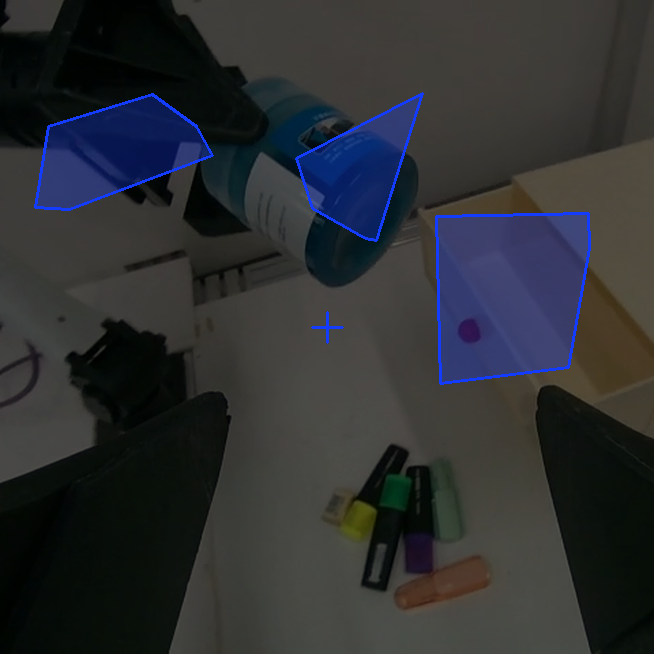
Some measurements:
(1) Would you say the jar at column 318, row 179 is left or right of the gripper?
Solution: left
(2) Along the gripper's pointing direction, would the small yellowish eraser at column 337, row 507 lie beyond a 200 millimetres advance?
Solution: no
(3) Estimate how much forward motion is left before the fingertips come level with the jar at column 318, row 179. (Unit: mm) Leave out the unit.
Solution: 93
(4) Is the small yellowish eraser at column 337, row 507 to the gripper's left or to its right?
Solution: left
